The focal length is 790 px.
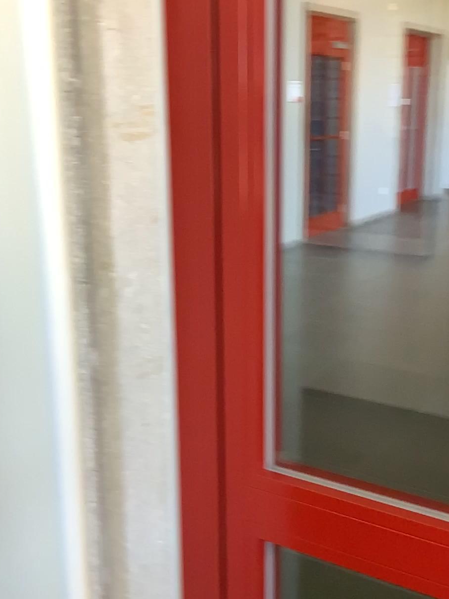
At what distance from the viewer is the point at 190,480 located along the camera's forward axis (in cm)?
109

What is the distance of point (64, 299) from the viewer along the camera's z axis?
1020 mm

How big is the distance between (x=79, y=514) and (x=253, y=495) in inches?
9.6

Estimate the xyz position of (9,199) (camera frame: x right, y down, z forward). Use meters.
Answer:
(-0.26, -0.12, 0.96)

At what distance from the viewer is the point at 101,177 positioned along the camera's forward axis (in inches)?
38.4

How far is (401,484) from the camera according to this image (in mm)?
3336

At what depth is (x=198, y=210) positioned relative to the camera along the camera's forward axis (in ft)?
3.23

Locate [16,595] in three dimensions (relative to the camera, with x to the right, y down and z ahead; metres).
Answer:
(-0.28, 0.40, 1.07)

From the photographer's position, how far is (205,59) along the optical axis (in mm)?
925

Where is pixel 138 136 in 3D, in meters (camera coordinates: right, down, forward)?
(-0.10, -0.20, 0.95)

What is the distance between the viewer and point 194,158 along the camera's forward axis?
0.97 metres

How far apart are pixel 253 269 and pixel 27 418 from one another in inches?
14.1

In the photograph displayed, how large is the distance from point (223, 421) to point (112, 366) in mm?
162

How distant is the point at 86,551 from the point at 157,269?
413mm

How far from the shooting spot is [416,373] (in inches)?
180

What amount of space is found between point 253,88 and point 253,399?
1.26 ft

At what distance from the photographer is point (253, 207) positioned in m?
0.94
